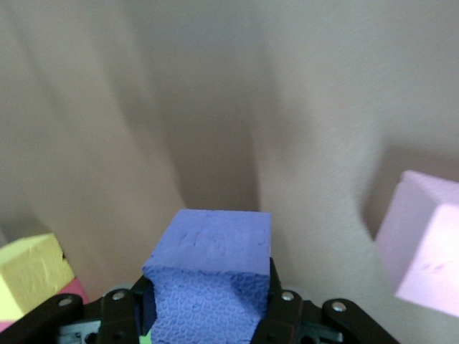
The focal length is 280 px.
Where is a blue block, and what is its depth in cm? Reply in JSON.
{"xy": [206, 268], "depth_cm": 12.4}
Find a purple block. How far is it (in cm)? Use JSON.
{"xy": [418, 236], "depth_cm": 15.3}
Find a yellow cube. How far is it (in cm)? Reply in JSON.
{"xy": [36, 270], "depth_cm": 27.7}
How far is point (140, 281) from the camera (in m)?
0.129
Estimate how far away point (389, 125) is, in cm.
18.6
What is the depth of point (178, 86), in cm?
21.5
